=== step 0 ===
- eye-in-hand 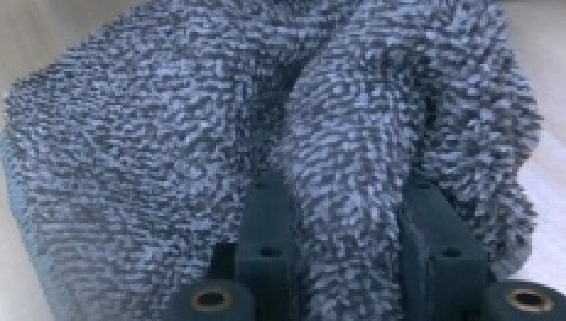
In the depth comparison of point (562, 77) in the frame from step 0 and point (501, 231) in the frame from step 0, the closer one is point (501, 231) in the frame from step 0.
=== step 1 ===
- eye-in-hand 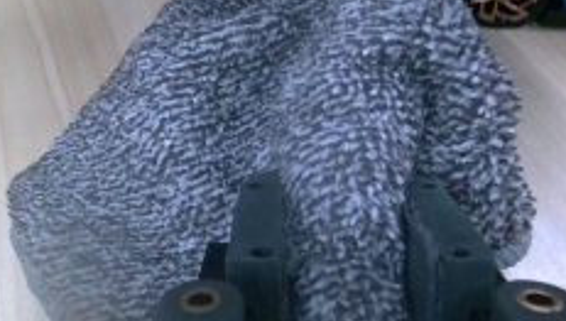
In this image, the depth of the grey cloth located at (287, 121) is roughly 9.7 centimetres.
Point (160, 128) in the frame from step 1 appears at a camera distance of 11.2 centimetres.
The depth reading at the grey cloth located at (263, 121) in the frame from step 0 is 10.6 centimetres.
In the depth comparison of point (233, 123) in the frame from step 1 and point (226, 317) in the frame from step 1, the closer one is point (226, 317) in the frame from step 1.
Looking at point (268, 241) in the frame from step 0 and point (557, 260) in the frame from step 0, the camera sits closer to point (268, 241) in the frame from step 0.
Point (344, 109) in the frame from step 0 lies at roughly 9.0 centimetres from the camera.
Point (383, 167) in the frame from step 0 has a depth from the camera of 8.5 centimetres.
